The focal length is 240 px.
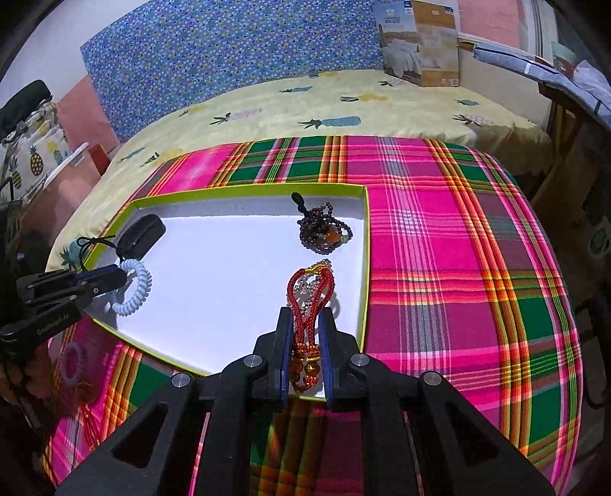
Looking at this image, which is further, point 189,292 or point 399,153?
point 399,153

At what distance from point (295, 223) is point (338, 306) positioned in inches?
3.35

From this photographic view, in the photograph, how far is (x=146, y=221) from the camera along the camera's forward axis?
0.222m

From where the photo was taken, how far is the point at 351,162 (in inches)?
10.05

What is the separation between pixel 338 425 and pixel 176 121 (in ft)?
4.147

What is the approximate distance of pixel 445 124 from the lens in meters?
0.489

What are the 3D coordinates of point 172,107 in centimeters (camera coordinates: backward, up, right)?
(-99.6, 85.7, -76.1)

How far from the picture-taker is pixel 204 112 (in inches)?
34.44

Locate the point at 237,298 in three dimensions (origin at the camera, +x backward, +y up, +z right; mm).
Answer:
(-162, -30, -48)

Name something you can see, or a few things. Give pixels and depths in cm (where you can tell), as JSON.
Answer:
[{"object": "plaid cloth", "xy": [458, 267], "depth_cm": 14.9}, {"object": "dark bead bracelet", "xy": [325, 233]}, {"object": "purple hair tie", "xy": [73, 366]}, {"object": "black watch band", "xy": [141, 233]}, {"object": "red braided cord bracelet", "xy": [306, 301]}, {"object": "light-blue spiral coil bracelet", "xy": [139, 290]}]

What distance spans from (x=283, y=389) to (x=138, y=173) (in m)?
0.771

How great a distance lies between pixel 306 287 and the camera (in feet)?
0.476

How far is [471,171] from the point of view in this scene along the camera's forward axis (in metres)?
0.216

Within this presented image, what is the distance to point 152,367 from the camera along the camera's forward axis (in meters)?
0.133

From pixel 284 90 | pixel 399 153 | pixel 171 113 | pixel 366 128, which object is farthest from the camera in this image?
pixel 171 113

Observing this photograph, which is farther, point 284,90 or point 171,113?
point 171,113

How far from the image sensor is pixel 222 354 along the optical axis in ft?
0.447

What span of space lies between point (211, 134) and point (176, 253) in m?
0.616
